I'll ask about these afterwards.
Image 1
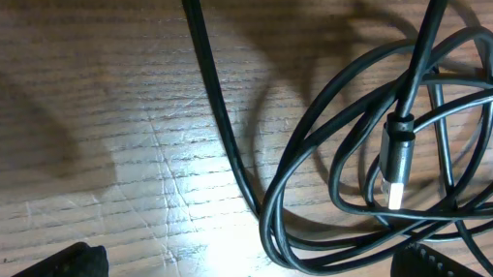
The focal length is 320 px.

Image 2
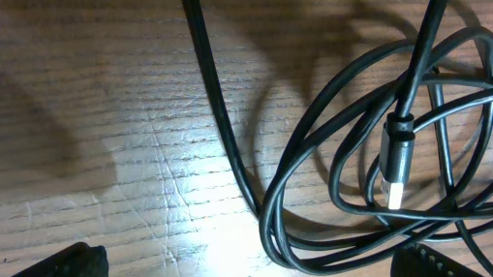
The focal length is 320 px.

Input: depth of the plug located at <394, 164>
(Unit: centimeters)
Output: 10.0
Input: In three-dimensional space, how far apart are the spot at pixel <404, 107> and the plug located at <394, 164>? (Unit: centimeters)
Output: 1.9
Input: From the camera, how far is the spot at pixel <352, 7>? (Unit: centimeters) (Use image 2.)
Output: 11.6
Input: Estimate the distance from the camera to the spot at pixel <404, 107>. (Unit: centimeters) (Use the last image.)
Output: 9.5
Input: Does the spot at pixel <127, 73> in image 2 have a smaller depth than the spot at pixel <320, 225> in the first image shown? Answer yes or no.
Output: Yes.
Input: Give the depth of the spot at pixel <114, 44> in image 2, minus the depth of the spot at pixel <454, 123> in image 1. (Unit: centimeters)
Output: -6.0
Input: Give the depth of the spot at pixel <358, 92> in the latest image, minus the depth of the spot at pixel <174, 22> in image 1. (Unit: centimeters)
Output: 3.2
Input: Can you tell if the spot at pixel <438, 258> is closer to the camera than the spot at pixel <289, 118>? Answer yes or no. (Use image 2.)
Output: Yes.
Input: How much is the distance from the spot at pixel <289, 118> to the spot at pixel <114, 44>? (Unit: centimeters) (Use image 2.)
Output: 6.8
